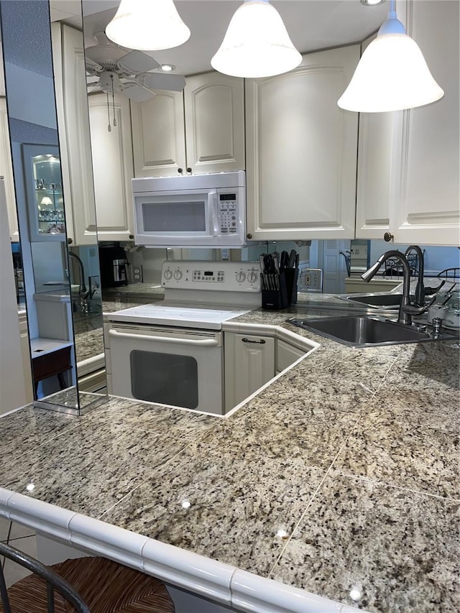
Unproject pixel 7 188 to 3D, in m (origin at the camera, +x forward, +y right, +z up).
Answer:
(3.18, -1.64, 0.87)

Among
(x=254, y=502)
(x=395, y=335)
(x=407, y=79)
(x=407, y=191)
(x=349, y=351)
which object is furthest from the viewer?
(x=395, y=335)

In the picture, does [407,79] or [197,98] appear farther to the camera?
[197,98]

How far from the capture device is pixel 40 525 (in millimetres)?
757

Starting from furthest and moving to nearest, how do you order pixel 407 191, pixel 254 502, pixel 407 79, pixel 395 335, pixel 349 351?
pixel 395 335, pixel 349 351, pixel 407 191, pixel 407 79, pixel 254 502

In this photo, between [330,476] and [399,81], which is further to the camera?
[399,81]

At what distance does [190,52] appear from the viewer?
7.70 feet

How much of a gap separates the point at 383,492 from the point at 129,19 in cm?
134

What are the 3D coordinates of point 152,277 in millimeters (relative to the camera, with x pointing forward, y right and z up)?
(3504, -629, 240)

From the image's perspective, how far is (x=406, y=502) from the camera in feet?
2.48

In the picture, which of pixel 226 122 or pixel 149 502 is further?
pixel 226 122

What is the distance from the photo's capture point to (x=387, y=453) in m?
0.93

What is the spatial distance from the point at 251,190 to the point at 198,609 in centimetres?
213

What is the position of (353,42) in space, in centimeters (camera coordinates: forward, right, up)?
(219, 63, 134)

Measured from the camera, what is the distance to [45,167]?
3.42 feet

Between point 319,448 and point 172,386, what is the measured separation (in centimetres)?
184

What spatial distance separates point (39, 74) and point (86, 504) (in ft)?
3.17

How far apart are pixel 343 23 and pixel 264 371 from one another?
176 centimetres

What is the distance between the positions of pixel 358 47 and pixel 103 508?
93.3 inches

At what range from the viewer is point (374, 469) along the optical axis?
2.83 ft

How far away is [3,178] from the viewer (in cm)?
245

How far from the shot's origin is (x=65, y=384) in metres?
1.15

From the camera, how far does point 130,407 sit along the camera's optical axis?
117 cm
